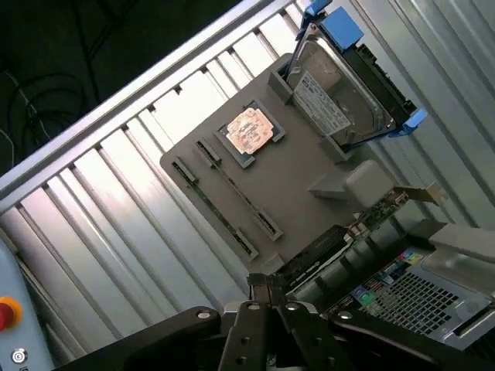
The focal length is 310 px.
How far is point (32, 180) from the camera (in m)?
0.36
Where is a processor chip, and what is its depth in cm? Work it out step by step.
Location: (250, 131)
Opposite edges: (234, 145), (266, 117)
Size in the image = √((266 - 234)² + (145 - 117)²) = 43 px
True size ≈ 4.9 cm
Distance from the camera = focal length · true size / size in the image = 310 · 4.9 / 43 = 35.3 cm
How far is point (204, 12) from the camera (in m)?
1.19
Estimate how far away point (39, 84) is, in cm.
115.4
